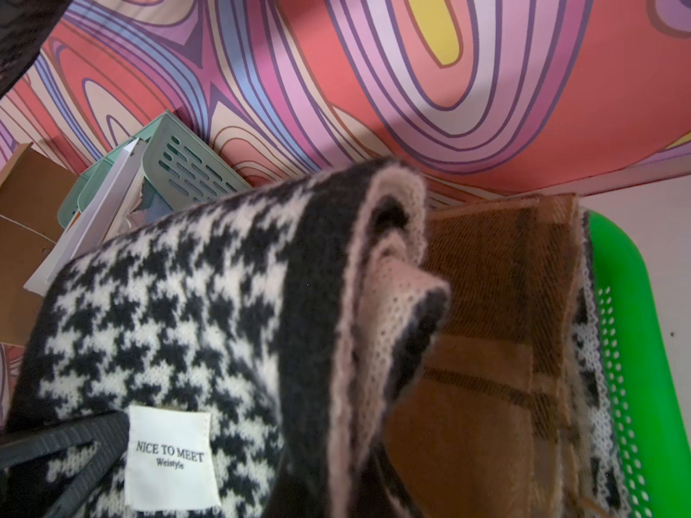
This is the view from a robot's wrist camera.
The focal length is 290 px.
Measured from the camera, is the spot at x=228, y=238 farther than the spot at x=170, y=374? Yes or no? no
in the picture how much farther away the spot at x=671, y=227 is than the spot at x=134, y=278
Use cm. Number only. 15
what is distance of the spot at x=153, y=388 to the camera
Use cm. Number only. 14
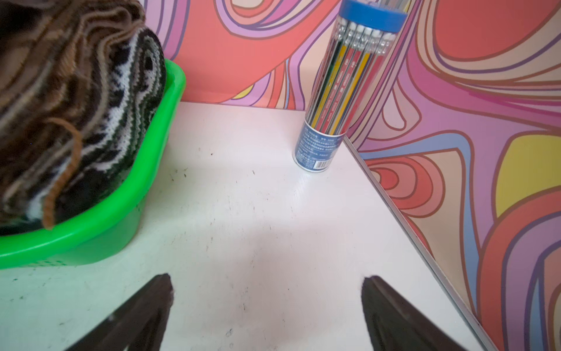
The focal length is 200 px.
Measured from the camera, is the spot at x=472, y=120 farther than the spot at x=40, y=192? Yes or no? yes
in the picture how much farther away the spot at x=274, y=244 is than the spot at x=244, y=332
Use cm. Number only. 6
what is distance of the spot at x=166, y=123 to the camera
Use cm. Number only. 18
